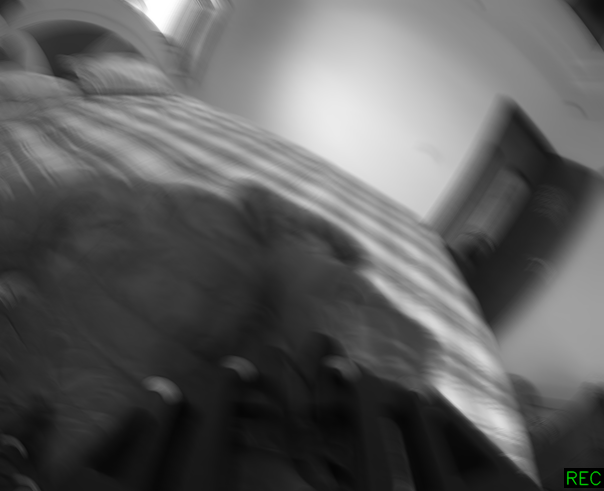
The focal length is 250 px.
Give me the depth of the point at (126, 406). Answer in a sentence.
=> I'd say 0.102 m.
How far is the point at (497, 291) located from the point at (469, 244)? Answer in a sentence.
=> My estimate is 2.323 m.
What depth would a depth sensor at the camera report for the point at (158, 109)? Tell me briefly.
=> Approximately 0.747 m.
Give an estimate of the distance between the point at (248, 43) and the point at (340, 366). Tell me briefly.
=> Roughly 2.491 m in a straight line.
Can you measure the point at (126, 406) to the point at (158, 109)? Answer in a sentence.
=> I get 1.006 m.
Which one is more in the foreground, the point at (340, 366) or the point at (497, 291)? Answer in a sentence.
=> The point at (340, 366) is nearer the lens.
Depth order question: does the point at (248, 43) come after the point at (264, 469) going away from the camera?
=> Yes.
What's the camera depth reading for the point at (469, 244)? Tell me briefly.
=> Estimated at 3.722 m.
